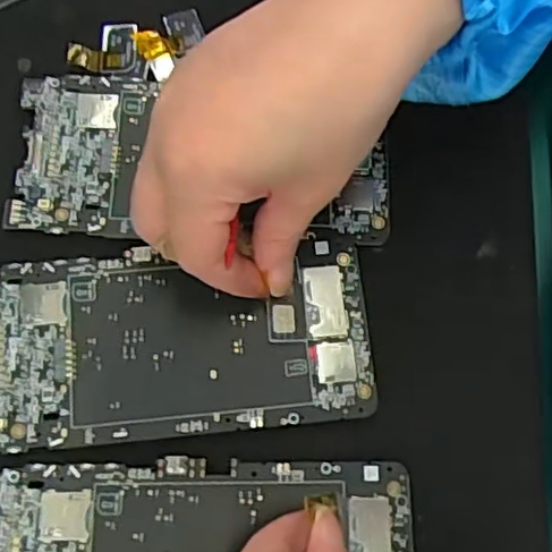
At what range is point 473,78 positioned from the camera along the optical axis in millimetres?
257

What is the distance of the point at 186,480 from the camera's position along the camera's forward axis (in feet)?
0.859

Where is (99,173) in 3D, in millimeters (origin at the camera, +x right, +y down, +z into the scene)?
(-74, -43, 295)

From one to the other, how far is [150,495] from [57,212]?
0.119 m

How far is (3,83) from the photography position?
0.312m

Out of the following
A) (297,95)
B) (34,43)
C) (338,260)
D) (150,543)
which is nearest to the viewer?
(297,95)

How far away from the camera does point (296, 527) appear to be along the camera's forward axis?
0.800 ft

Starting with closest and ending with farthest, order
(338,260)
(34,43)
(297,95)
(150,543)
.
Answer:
(297,95), (150,543), (338,260), (34,43)

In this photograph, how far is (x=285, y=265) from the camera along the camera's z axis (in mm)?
269

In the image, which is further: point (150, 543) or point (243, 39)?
point (150, 543)

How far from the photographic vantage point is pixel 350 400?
0.894 feet

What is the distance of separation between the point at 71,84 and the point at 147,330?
4.55 inches

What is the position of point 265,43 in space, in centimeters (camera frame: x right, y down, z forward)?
(-0.3, -7.3, 21.8)

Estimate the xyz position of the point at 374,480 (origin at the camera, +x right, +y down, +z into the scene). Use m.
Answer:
(0.037, 0.076, 0.265)

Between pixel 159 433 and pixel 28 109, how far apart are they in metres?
0.151

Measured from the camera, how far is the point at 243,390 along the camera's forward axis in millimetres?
271

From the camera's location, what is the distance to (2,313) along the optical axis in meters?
0.275

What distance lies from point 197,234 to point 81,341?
7.9cm

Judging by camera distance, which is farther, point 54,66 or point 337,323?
point 54,66

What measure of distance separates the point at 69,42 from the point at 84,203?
8.1cm

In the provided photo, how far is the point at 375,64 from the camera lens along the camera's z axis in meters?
0.214

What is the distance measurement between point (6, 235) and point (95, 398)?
7.7 centimetres

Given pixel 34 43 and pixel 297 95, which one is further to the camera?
pixel 34 43
